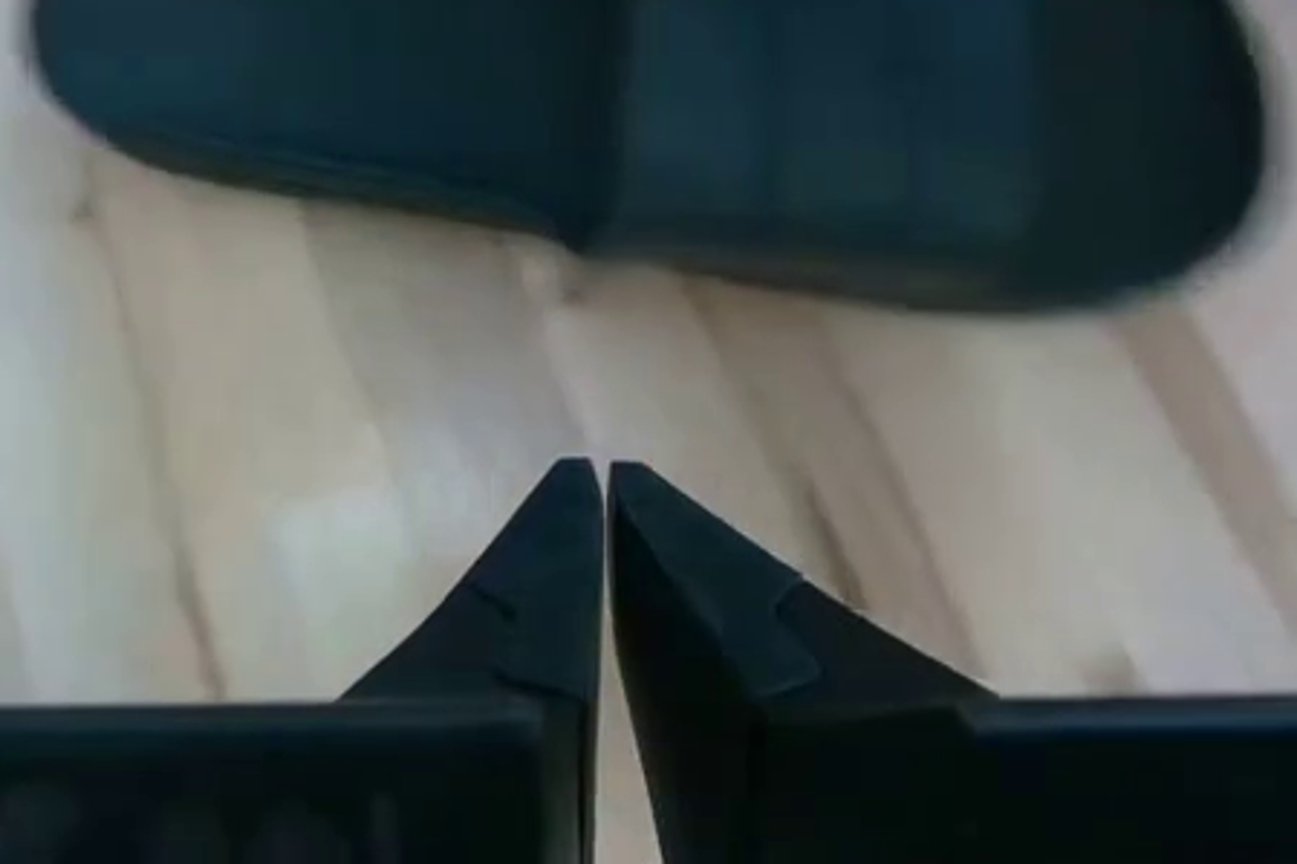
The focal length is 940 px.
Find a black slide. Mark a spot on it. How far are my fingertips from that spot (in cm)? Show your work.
Where the fingertips would meet: at (625, 506), depth ≈ 10.9 cm
Black slide: at (804, 56), depth ≈ 16.6 cm
Forward = object depth − fingertip depth = 16.6 − 10.9 = 5.7 cm
Right of the fingertips ≈ 3.7 cm
Down from the fingertips ≈ -7.0 cm
Total distance = √(forward² + right² + down²) = √(5.7² + 3.7² + (-7.0)²) = 9.8 cm
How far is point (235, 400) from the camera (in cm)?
20.9
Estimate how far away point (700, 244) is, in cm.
16.9
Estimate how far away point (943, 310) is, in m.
0.198
